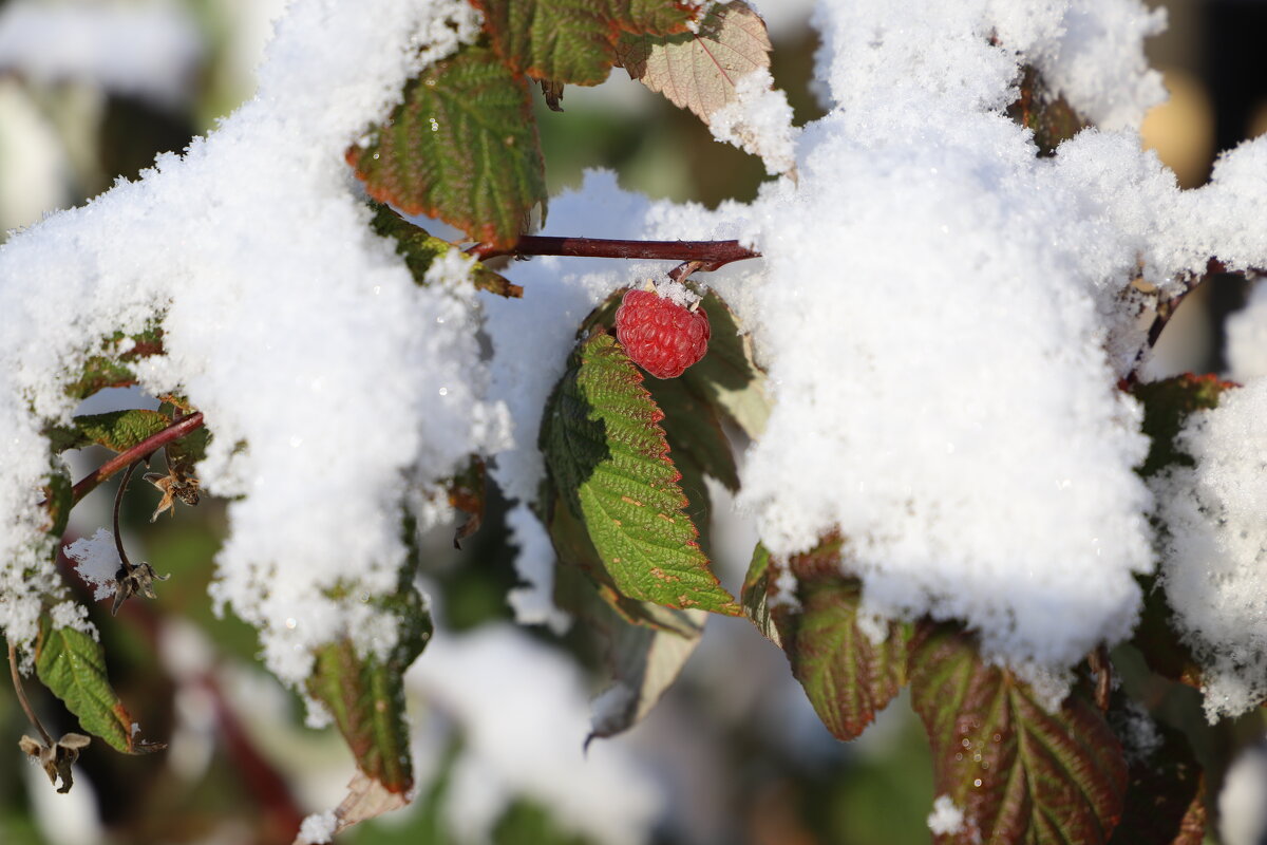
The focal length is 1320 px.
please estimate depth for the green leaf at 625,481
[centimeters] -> Roughly 23.4 cm from the viewpoint.
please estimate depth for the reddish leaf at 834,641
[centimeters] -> Roughly 22.7 cm from the viewpoint.
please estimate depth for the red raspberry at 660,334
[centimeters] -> Roughly 23.4 cm from the viewpoint.
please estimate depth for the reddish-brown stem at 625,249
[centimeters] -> Roughly 23.7 cm from the viewpoint.
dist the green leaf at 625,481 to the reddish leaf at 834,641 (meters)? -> Around 0.046 m, point to point.
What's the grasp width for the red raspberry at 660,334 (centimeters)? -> 1.7 cm or so.
